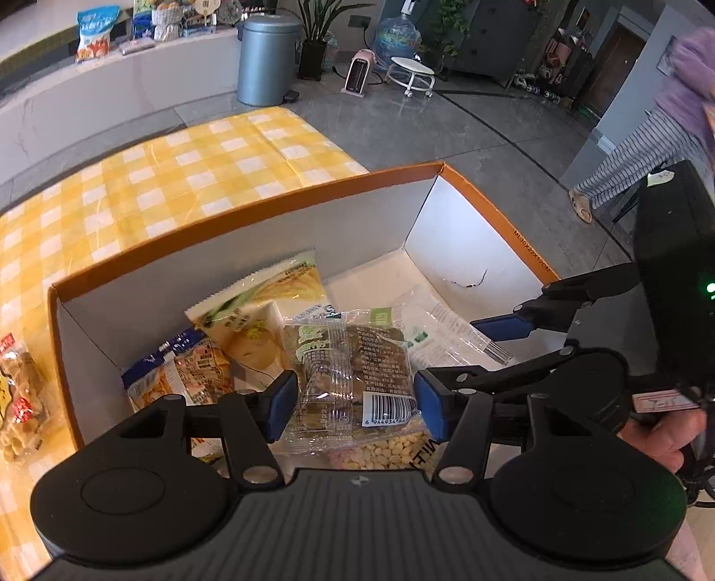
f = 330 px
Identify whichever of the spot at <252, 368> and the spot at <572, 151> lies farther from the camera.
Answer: the spot at <572, 151>
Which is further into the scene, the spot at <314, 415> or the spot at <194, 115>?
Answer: the spot at <194, 115>
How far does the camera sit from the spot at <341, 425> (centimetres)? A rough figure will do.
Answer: 13 cm
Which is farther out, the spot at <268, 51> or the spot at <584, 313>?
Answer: the spot at <268, 51>
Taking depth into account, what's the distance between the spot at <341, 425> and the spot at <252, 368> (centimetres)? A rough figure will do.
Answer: 9 cm
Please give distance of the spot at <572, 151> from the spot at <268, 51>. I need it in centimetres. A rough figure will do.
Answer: 230 cm
